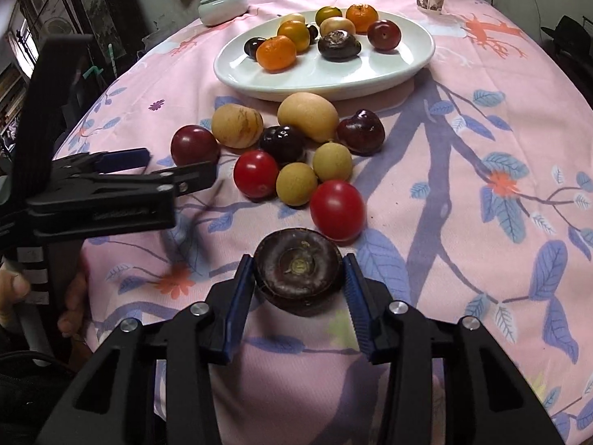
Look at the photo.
The span of the dark brown round fruit at 297,265 from edge to edge is 0.04m.
Looking through the camera, the dark brown round fruit at 297,265 is about 0.11m away.
Of the two, the large tan fruit at 311,114 and the white oval plate at 379,65, the farther is the white oval plate.
